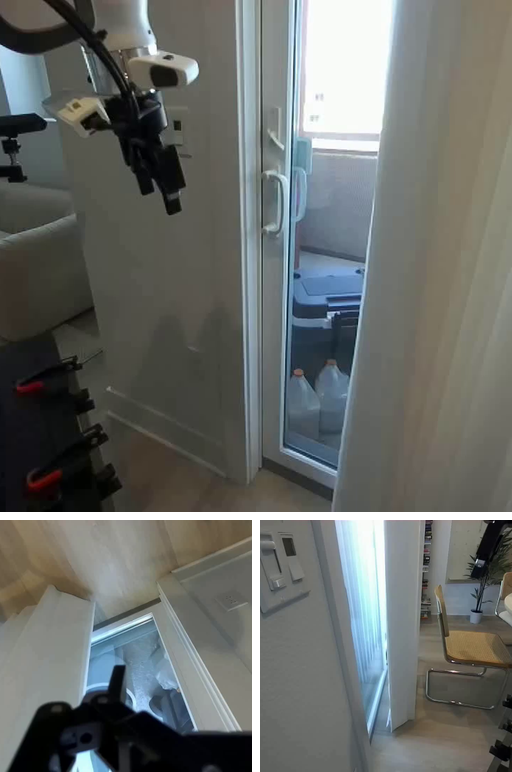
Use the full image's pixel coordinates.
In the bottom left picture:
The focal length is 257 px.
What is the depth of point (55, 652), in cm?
76.3
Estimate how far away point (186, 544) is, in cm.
116.6
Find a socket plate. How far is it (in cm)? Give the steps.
Position in the image: (231, 601)
Edge pixels: (220, 604), (241, 596)
Size in the image = √((241 − 220)² + (604 − 596)²) = 22 px
True size ≈ 7.5 cm
Depth = focal length × true size / size in the image = 257 × 7.5 / 22 = 87.6 cm
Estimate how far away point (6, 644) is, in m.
0.770
